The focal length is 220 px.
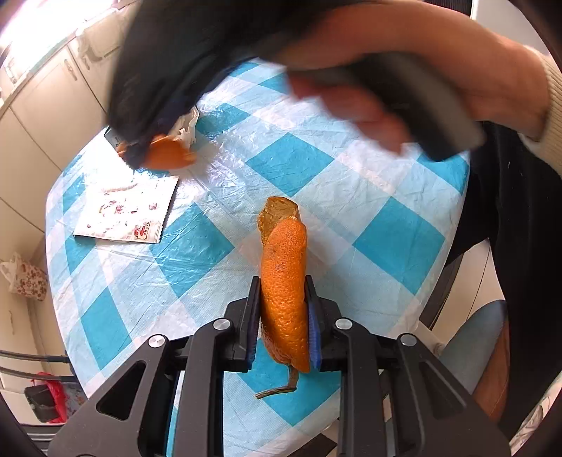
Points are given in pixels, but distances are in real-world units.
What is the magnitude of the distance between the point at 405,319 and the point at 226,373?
116mm

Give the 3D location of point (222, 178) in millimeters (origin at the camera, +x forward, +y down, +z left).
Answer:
(178, -43, 49)

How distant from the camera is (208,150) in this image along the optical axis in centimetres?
19.8

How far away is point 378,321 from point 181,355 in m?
0.11

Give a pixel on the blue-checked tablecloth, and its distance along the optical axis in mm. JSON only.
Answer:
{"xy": [351, 225], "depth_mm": 146}

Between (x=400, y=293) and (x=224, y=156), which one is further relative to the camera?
(x=224, y=156)

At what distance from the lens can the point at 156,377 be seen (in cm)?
4.7

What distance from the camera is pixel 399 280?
0.12 meters

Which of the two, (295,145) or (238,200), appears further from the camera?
(295,145)

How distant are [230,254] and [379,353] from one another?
112mm

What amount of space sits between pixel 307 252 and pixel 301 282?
3.9 centimetres

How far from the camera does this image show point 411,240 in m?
0.13

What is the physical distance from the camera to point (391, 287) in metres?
0.12

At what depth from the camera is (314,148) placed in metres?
0.18

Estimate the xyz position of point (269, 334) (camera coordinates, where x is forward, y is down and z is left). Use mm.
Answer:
(95, 51, 5)

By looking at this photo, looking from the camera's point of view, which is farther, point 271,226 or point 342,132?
point 342,132

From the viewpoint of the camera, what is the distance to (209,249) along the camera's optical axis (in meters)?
0.15

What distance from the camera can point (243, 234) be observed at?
0.15m
